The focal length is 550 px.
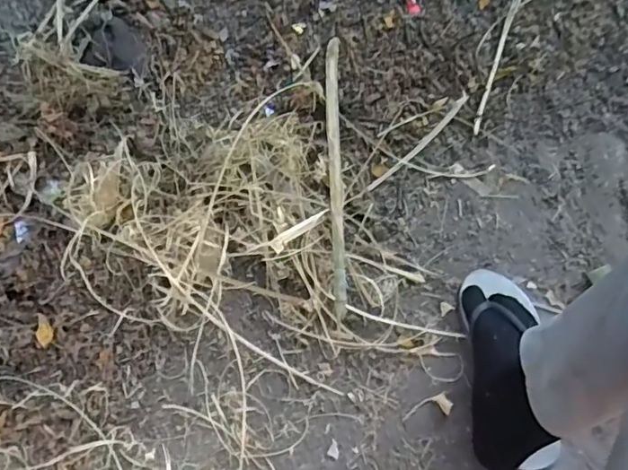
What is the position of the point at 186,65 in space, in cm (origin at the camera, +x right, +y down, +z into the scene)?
(-19.8, -26.5, 85.2)

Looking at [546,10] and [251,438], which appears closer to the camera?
[251,438]

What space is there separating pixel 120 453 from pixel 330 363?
29.1 cm

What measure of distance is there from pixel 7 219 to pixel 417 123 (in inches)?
24.30

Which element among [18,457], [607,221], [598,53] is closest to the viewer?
[18,457]

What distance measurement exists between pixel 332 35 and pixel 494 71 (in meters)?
0.277

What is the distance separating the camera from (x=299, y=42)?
881 mm

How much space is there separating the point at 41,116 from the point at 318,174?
384mm

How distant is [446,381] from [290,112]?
1.478 feet

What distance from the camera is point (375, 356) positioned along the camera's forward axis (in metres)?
0.742

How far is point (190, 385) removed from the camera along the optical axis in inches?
28.59

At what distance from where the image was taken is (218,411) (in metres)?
0.718

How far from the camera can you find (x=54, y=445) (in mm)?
696

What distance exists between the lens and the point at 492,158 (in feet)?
2.858

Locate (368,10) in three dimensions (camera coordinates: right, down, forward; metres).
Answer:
(0.093, -0.381, 0.928)

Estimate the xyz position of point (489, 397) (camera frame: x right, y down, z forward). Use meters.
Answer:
(0.215, 0.200, 0.672)

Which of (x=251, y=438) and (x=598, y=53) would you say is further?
(x=598, y=53)

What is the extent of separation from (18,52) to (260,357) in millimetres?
575

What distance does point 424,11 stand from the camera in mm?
942

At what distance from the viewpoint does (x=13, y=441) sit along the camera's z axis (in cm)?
69.1

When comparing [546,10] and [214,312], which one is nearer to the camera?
[214,312]

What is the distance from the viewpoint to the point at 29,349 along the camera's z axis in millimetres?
704

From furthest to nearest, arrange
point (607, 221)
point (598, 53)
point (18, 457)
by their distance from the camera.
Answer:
point (598, 53)
point (607, 221)
point (18, 457)
